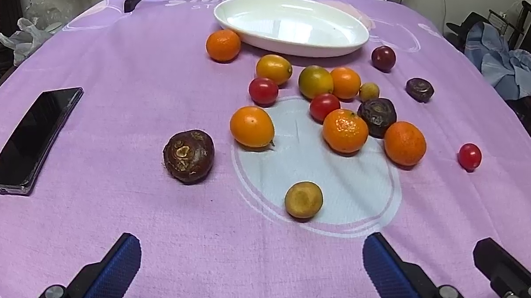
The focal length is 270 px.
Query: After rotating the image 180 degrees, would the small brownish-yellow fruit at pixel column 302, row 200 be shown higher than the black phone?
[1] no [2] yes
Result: [2] yes
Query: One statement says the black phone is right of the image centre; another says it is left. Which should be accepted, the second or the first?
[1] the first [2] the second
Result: [2] the second
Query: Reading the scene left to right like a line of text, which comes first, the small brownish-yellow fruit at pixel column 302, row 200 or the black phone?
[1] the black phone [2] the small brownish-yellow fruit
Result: [1] the black phone
